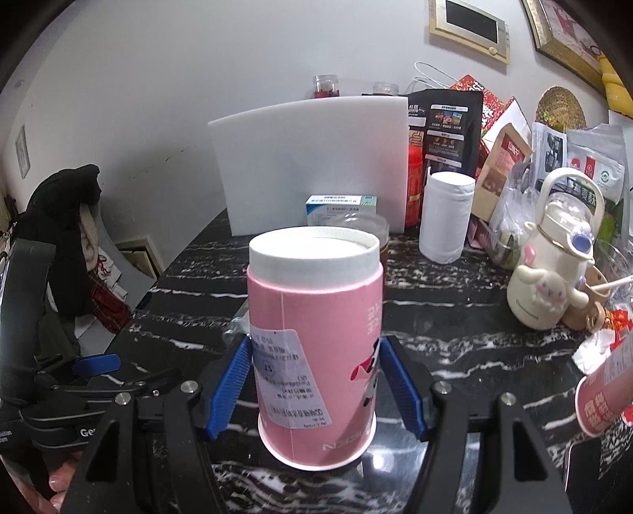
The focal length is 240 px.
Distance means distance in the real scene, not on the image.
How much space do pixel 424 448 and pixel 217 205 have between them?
78.0 cm

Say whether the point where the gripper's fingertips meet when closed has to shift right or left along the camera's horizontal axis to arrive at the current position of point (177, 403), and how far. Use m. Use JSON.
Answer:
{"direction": "left", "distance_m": 0.048}

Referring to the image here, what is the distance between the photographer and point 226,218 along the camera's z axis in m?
0.595

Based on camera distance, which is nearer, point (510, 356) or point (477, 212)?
point (510, 356)

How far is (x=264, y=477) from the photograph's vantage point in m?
0.148

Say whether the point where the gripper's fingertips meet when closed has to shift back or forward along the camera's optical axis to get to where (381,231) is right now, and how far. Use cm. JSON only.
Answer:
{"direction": "forward", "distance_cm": 7.9}

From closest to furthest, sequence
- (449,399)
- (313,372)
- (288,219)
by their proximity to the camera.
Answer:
(449,399) < (313,372) < (288,219)

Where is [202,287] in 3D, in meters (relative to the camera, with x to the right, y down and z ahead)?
(-0.185, 0.023, 0.370)

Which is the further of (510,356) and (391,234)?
(391,234)

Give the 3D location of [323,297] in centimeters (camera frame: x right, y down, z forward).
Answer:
(0.3, 0.9, 8.9)

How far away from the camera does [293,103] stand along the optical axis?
323 millimetres

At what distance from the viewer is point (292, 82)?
1.530ft

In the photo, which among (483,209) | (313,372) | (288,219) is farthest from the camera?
(288,219)

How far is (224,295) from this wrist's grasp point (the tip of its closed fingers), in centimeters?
25.9

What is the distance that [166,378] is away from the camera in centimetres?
14.1

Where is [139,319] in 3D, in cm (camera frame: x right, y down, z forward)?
(-28.8, 7.6, 31.9)

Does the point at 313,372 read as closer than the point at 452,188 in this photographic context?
Yes

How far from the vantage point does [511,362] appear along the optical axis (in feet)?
0.640

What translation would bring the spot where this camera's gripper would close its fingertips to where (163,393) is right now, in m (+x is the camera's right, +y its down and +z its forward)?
(-0.106, 0.047, 0.001)

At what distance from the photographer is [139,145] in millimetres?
603

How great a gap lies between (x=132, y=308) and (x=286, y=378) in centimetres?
95.3

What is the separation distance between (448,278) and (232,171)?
42.2 centimetres

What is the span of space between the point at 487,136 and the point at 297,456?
21.31 inches

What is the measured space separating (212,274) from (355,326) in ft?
1.165

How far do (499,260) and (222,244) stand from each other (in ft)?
1.710

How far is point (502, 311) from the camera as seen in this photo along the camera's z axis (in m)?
0.255

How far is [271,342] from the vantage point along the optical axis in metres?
0.099
